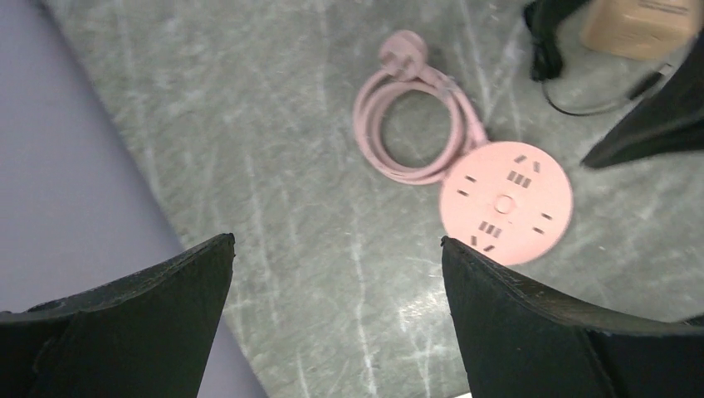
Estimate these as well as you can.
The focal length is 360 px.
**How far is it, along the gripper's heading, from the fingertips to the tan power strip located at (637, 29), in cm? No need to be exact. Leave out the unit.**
15

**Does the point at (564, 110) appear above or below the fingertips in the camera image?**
above

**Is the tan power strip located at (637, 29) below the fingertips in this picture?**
no

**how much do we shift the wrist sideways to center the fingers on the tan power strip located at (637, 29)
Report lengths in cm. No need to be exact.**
right: 19

